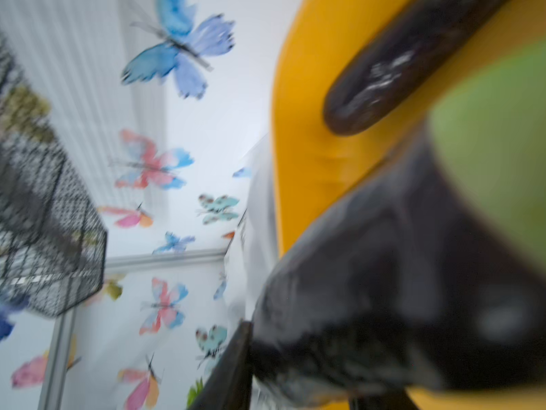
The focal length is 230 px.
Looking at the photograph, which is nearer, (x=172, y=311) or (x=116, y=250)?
(x=116, y=250)

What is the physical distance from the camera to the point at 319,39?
0.17 m

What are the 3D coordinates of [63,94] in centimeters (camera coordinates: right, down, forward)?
(-24.3, -12.0, 29.3)

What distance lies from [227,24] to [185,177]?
274 mm

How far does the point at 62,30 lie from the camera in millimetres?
241

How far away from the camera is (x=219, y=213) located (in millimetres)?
596

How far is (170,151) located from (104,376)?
57.8cm

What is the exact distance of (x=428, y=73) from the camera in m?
0.13

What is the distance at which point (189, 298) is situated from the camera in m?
0.74

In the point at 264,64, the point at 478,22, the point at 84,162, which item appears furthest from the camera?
the point at 84,162

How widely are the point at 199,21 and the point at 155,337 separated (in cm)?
72.3

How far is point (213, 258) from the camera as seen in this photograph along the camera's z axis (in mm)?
805

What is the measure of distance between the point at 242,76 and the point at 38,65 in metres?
0.21

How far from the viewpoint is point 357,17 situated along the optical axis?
146 millimetres

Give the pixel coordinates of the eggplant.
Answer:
[373, 284]

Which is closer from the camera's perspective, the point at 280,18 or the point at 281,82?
the point at 281,82

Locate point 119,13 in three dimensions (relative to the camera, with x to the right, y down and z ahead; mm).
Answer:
(-145, -171, 234)

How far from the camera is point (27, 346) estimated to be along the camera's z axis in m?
0.59
